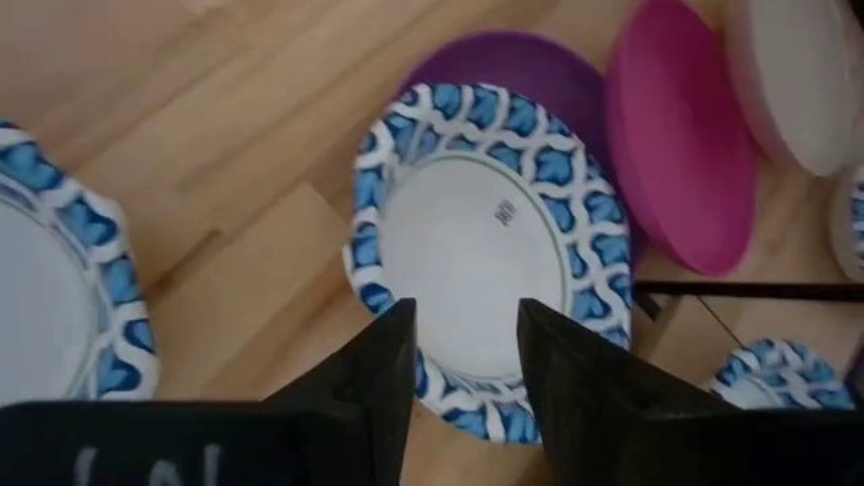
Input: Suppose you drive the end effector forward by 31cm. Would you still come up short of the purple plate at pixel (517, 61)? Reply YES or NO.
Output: NO.
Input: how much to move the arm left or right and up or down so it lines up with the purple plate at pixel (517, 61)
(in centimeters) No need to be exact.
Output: 4 to the right, then 7 up
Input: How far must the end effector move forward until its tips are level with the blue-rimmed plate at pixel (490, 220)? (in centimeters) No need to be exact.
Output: 17
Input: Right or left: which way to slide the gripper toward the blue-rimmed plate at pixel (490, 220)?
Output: right
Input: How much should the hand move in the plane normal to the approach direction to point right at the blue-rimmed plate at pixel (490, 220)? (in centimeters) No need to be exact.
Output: 2 to the right, then 2 down
